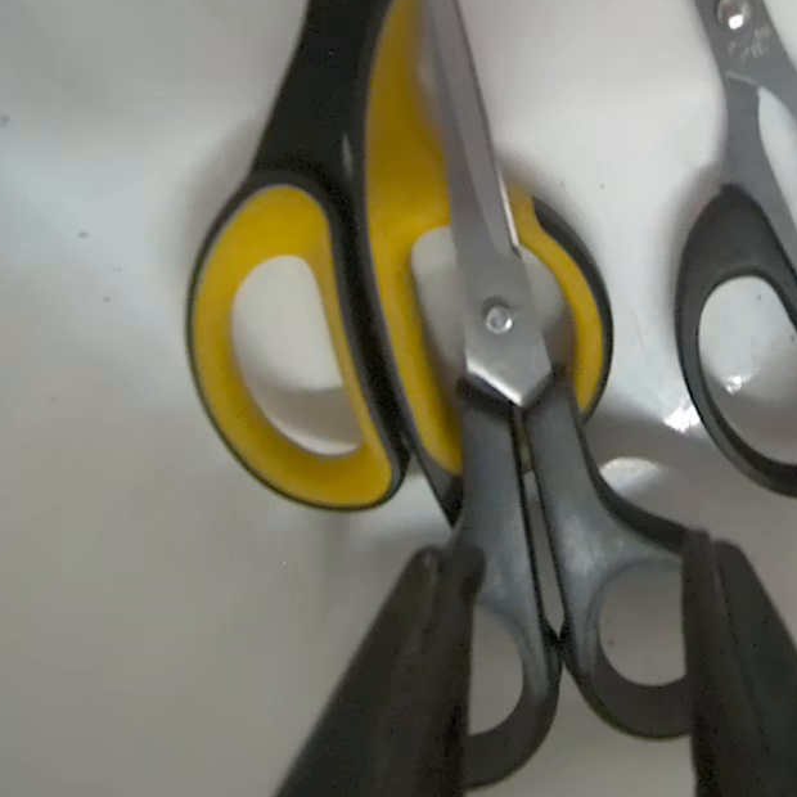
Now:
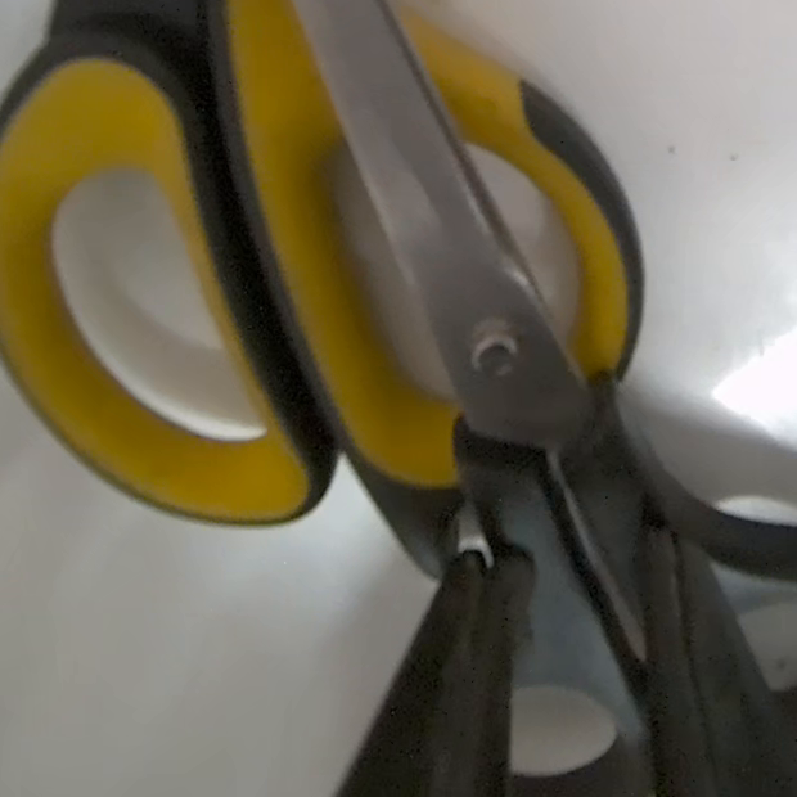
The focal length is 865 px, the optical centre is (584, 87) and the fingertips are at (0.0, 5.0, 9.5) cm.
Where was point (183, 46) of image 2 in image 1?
[328, 176]
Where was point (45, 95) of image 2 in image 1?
[245, 211]
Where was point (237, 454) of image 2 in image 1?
[339, 462]
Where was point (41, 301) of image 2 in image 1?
[224, 357]
